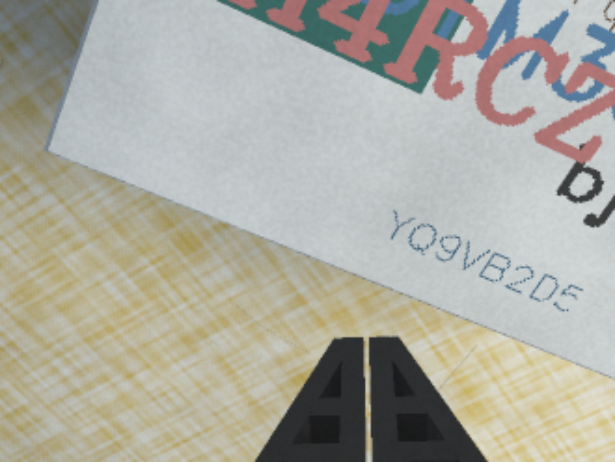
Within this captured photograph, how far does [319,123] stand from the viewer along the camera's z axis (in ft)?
0.378

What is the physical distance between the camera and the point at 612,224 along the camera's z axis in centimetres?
12.1

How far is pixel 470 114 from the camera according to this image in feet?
0.371

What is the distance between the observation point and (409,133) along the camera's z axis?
0.378ft

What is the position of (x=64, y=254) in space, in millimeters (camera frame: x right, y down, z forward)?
(-58, 5, 193)

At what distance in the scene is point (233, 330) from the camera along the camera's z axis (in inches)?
7.95

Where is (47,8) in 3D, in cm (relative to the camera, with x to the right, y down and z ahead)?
(-5.3, -4.6, 16.1)

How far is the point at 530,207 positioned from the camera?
4.75 inches

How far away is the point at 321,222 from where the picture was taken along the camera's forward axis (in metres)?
0.124

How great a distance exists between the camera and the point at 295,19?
0.352 ft

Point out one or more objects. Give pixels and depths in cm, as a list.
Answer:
- box (517, 94): 11.1 cm
